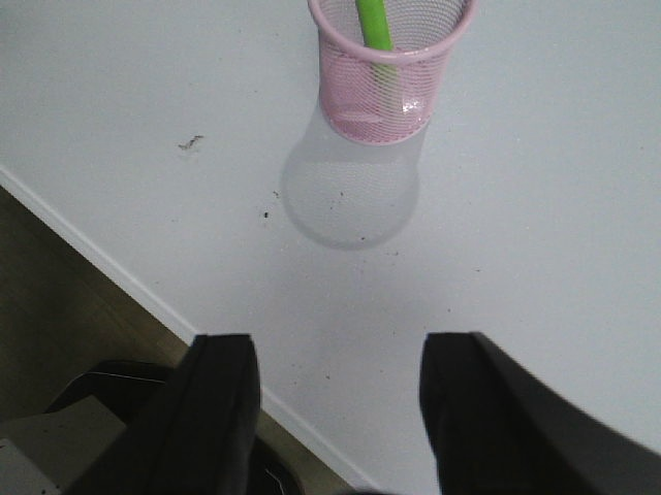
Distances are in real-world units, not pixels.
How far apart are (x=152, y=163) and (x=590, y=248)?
0.957 feet

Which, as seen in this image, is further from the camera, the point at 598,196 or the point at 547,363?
the point at 598,196

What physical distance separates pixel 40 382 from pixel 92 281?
216 mm

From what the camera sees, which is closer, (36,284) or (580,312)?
(580,312)

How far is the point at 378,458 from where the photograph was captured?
0.937 ft

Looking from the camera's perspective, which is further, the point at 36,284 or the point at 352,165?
the point at 36,284

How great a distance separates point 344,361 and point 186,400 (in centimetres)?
22.1

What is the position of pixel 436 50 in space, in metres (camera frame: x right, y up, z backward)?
(0.055, 0.093, -0.256)

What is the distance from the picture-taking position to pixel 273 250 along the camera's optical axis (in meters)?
0.325

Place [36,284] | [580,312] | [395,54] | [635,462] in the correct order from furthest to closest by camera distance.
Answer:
[36,284], [580,312], [395,54], [635,462]

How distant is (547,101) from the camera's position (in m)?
0.363

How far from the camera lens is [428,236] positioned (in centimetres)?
32.9

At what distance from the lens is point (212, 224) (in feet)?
1.082

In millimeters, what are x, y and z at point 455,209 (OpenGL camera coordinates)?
(85, 17, -335)

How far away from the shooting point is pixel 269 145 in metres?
0.349

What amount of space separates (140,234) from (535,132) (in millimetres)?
274

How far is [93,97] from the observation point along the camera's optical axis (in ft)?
1.180

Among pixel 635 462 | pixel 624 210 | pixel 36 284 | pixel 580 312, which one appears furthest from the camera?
pixel 36 284

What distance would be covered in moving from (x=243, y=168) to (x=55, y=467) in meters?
0.609

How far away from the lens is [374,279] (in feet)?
1.047

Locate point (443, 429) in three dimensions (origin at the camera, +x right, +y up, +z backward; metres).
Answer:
(0.021, -0.036, -0.094)

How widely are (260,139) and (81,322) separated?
34.34 inches

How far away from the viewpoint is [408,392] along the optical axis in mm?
297
